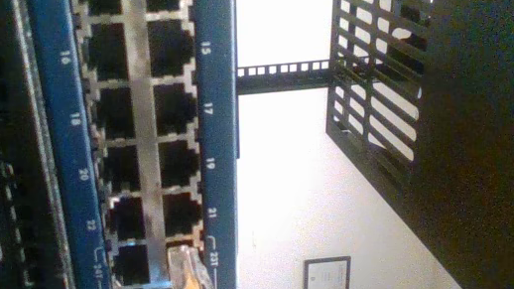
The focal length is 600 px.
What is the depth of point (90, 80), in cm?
13.6
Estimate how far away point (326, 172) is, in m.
3.275
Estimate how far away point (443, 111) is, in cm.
35.7
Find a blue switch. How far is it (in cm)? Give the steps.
Location: (217, 133)
Edges: (61, 188), (236, 163)
Span in the image = sqrt((236 - 61)**2 + (188 - 163)**2) = 177 px
Physical span ~ 4.3 cm
Distance from the camera = focal length * physical span / span in the image = 600 * 4.3 / 177 = 14.6 cm
